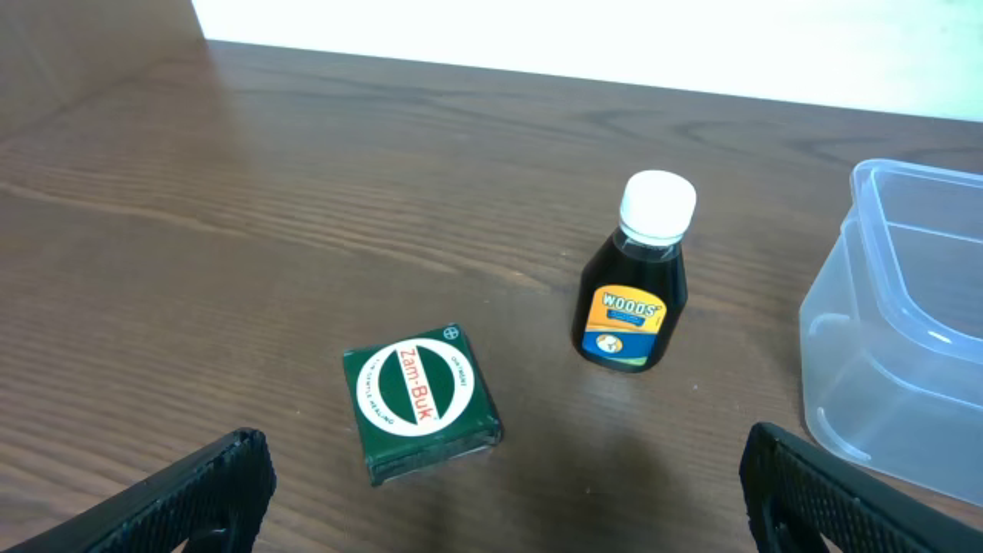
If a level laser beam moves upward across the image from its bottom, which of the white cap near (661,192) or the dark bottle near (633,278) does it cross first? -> the dark bottle
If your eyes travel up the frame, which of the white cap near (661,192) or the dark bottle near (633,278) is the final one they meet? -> the white cap
